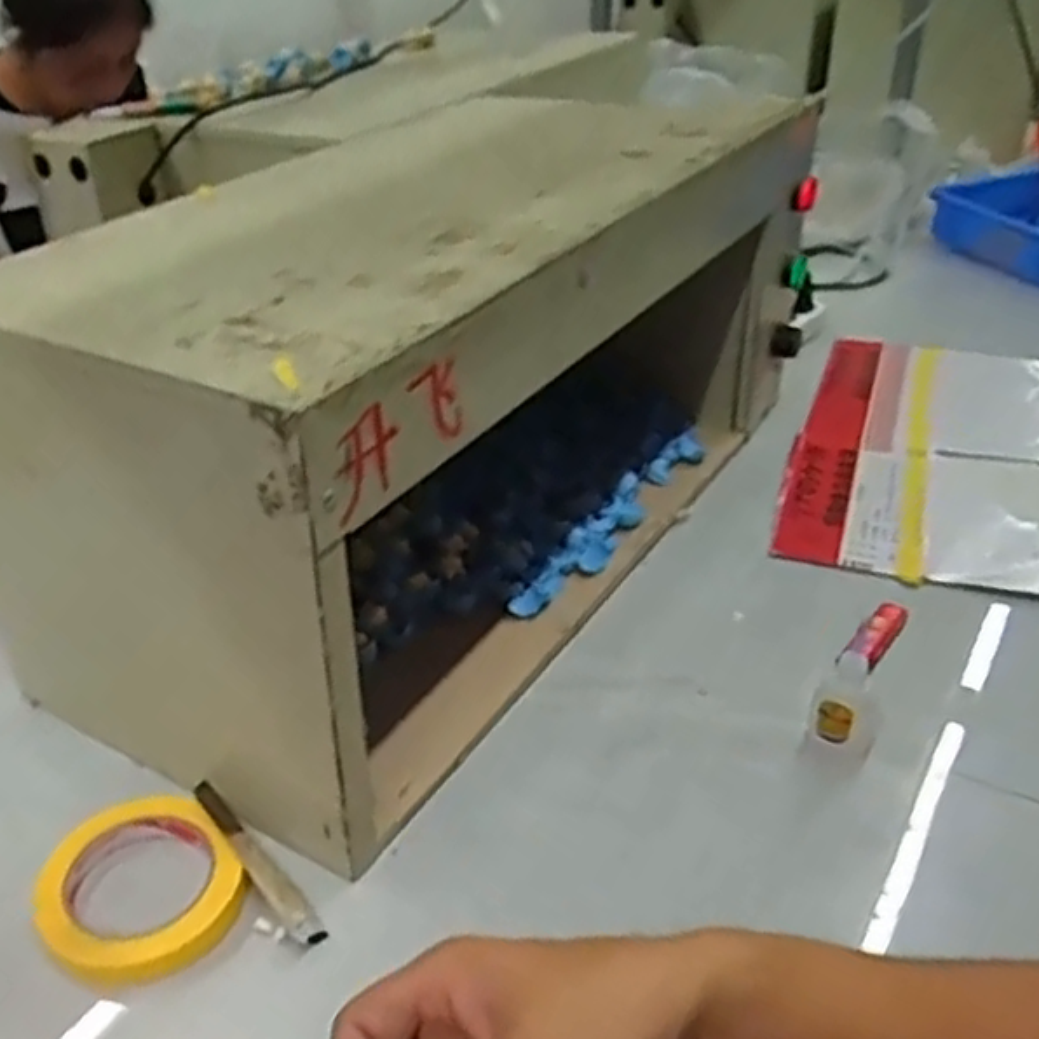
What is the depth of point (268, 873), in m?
0.561
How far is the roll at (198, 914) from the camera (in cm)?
56.0
